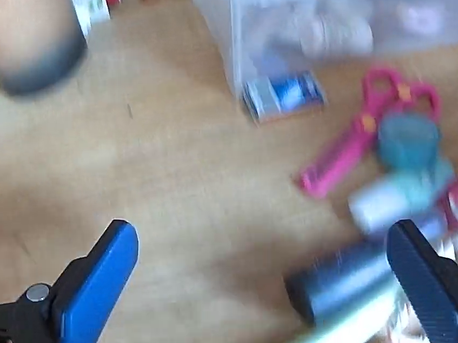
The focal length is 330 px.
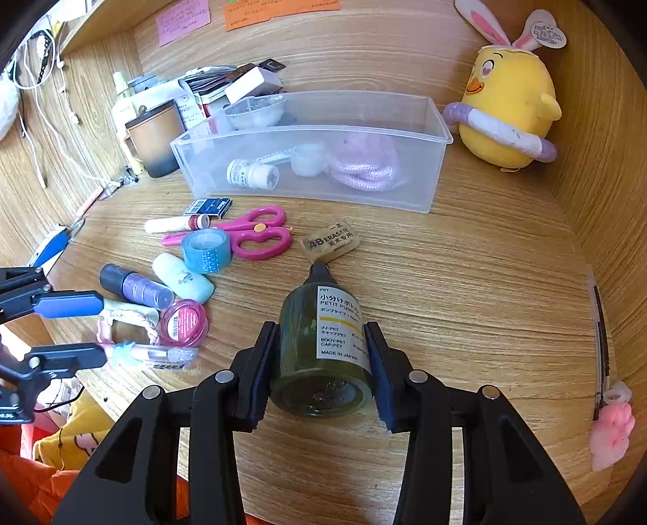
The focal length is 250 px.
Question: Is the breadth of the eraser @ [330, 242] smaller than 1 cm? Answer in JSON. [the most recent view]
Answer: {"answer": false}

